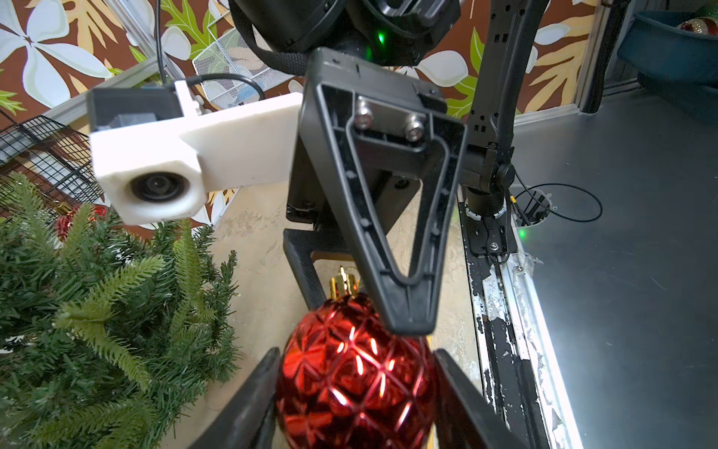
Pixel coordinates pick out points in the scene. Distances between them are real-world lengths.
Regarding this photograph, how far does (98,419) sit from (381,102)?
30.8 centimetres

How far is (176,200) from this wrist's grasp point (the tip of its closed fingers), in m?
0.106

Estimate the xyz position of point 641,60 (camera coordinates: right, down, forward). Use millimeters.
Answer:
(505, -269, 445)

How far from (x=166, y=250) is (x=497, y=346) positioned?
1.434ft

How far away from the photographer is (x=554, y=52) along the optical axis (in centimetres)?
53.7

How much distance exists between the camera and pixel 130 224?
11.5cm

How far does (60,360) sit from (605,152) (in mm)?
812

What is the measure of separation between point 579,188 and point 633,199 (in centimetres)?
7.0

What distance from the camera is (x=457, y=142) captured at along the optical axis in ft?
0.344

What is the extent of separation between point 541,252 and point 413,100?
1.389 feet

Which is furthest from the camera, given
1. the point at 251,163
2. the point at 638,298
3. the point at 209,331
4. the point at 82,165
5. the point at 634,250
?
the point at 82,165

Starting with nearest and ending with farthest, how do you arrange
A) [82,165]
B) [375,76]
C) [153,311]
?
[375,76]
[153,311]
[82,165]

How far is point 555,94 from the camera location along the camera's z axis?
0.590m

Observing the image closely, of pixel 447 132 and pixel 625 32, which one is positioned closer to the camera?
pixel 447 132

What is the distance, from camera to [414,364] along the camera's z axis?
74mm

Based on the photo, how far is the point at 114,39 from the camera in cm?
61.7

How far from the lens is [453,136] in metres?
0.104

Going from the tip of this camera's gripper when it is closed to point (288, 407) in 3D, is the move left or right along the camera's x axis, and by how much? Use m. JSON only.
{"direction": "left", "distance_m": 0.020}

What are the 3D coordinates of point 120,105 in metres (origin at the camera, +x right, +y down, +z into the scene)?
(-0.089, -0.041, 0.094)

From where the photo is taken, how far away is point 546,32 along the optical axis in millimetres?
517

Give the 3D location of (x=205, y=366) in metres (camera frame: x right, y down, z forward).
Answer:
(-0.155, 0.139, 0.258)

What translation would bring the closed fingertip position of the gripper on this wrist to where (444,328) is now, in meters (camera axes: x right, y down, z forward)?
(0.133, 0.102, 0.290)

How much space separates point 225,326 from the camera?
10.89 inches

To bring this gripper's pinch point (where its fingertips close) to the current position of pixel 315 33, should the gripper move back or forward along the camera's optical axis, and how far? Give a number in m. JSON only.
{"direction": "forward", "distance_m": 0.045}

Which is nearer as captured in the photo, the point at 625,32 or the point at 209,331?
the point at 209,331

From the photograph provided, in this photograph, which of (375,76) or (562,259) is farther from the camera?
(562,259)

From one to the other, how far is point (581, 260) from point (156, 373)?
0.557m
